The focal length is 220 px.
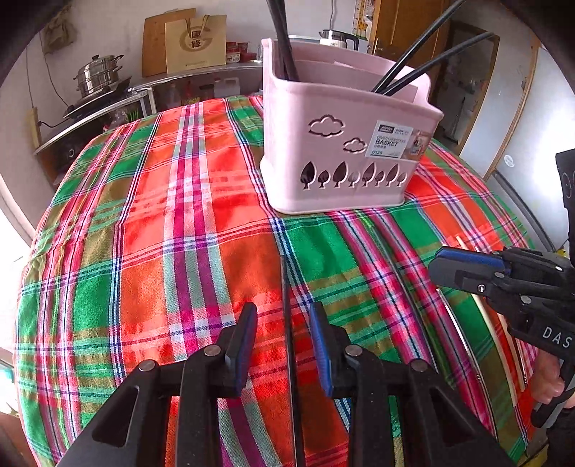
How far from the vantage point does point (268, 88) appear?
0.135 meters

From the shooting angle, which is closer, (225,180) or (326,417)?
(326,417)

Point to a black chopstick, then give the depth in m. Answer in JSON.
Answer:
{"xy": [287, 305], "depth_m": 0.138}

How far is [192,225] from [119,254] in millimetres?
70

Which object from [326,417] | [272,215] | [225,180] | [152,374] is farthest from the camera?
[225,180]

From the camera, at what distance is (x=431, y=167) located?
0.274 metres

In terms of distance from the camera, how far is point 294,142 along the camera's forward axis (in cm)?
13.9

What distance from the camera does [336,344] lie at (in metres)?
0.083

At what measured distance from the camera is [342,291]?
0.482 feet

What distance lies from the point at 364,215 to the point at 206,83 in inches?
53.24

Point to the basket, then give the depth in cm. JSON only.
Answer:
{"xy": [334, 168], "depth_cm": 16.3}

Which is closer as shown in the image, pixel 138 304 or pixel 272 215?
pixel 138 304

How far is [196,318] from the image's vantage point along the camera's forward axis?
0.126m

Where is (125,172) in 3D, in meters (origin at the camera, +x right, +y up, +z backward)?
(-0.202, 0.100, -0.214)

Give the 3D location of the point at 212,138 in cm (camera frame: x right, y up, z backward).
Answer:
(-9.8, 15.4, -26.1)

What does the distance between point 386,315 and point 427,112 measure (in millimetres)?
162

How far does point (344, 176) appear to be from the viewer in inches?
6.82

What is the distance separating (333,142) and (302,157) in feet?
0.084

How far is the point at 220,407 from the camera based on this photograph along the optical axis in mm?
97
